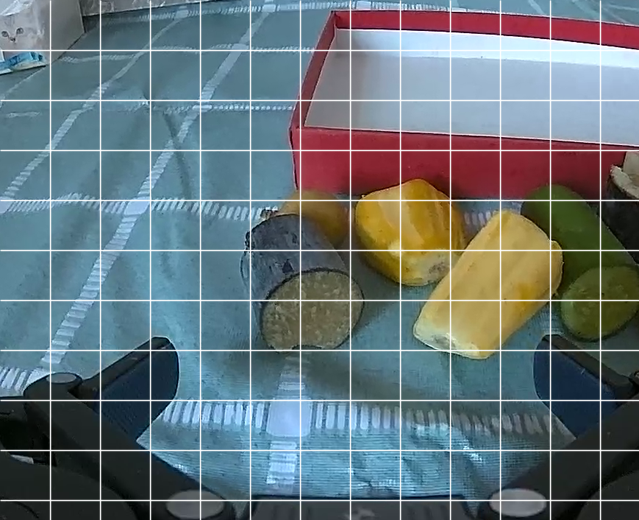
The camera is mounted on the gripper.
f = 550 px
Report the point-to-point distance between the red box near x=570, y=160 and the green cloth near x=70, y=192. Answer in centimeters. Around 24.5 centimetres
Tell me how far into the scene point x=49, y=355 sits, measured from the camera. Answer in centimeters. Around 18.7 centimetres
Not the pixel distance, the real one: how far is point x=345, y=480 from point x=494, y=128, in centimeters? Around 21.8 centimetres
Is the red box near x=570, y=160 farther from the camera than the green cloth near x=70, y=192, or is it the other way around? The green cloth
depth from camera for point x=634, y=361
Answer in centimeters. Around 17.1 centimetres
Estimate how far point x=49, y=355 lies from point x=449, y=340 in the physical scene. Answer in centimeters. Around 14.3 centimetres
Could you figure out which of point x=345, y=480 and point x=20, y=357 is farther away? Point x=20, y=357
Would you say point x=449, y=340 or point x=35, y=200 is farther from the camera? Point x=35, y=200
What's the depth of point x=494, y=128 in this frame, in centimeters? Around 29.3 centimetres
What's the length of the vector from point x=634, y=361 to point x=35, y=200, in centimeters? Around 28.7 centimetres
